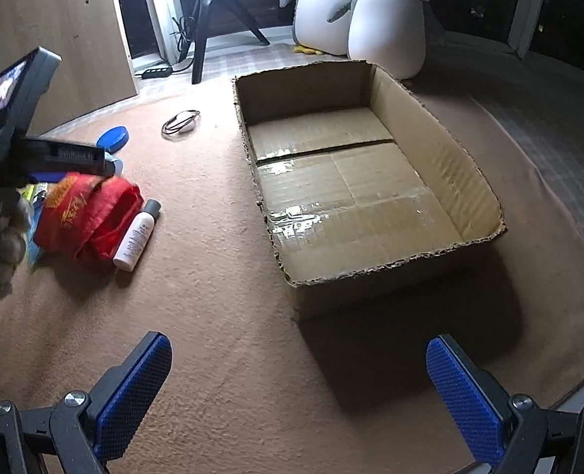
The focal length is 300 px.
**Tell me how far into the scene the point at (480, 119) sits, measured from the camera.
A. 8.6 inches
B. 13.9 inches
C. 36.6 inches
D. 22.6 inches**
B. 13.9 inches

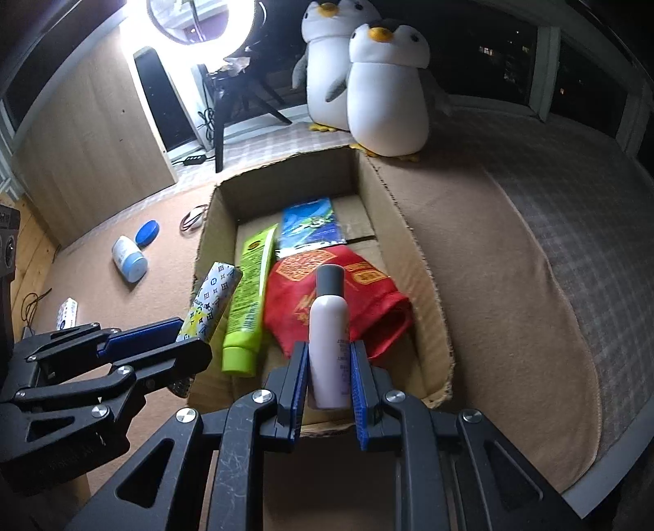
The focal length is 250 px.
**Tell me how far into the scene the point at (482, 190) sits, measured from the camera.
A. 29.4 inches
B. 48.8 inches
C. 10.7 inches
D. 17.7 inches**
C. 10.7 inches

